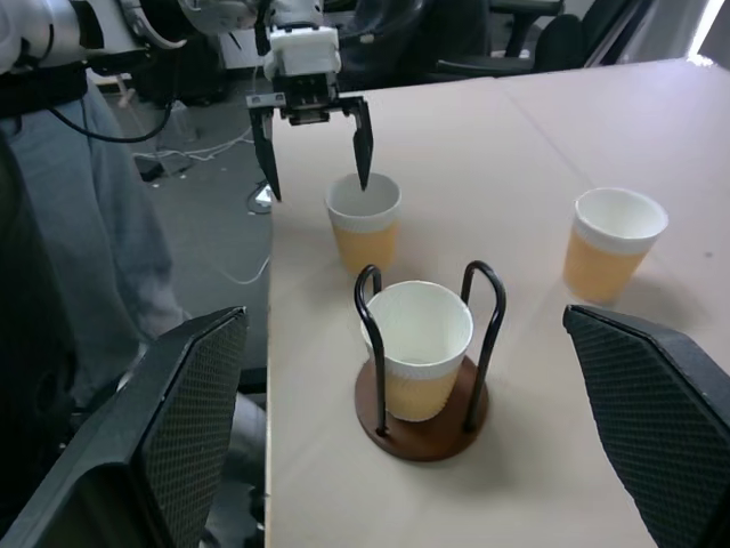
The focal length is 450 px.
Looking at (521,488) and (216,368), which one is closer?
(216,368)

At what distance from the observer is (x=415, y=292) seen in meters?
0.312

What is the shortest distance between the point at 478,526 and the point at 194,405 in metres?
0.278

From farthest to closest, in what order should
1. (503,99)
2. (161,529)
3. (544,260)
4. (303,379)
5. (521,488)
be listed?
(503,99) > (544,260) > (303,379) > (521,488) > (161,529)

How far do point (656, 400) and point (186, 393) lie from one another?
7.5cm

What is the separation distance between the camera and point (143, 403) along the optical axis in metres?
0.064

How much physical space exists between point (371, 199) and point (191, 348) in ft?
1.249

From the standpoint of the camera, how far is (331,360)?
0.387m

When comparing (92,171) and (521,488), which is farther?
(92,171)

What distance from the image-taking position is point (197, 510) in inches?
2.84

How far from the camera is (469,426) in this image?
32.3 centimetres

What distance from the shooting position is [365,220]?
39.7cm

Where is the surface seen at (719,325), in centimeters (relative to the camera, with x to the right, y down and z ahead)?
(31.4, 4.6, 38.8)

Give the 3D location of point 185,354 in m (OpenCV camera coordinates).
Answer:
(-0.029, 0.013, 0.074)

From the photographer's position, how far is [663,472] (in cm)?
7.1

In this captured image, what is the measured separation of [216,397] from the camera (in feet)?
0.268

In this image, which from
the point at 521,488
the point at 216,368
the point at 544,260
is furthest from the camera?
the point at 544,260

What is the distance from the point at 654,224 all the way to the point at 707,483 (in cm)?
37.3

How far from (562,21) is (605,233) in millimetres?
906

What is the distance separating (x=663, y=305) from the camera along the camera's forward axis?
1.339 feet

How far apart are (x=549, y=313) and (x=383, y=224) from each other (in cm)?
17.1

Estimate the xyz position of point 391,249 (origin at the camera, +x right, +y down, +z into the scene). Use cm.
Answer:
(3.2, -2.4, 44.5)
